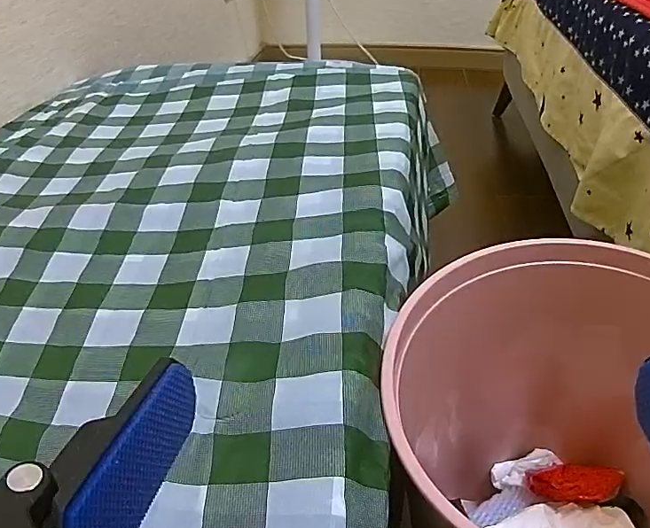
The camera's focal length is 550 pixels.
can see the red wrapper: Yep
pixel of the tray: Not visible
